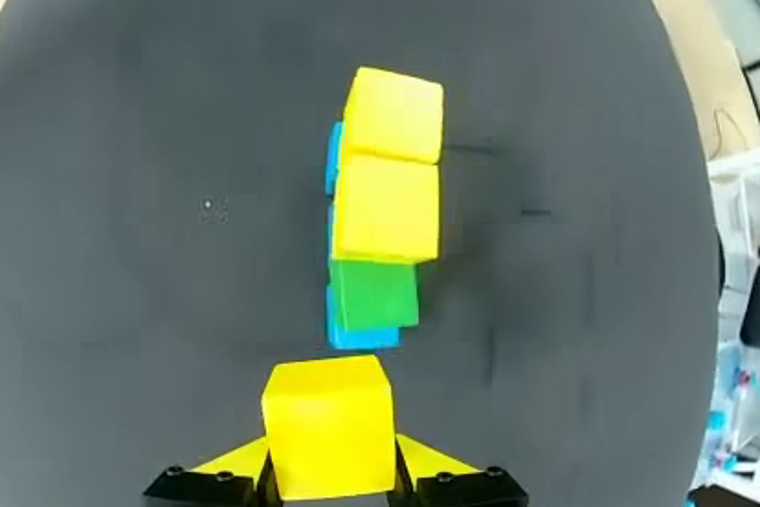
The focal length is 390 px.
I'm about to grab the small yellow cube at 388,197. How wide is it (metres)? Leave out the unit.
0.033
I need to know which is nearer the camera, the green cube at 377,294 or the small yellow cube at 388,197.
small yellow cube
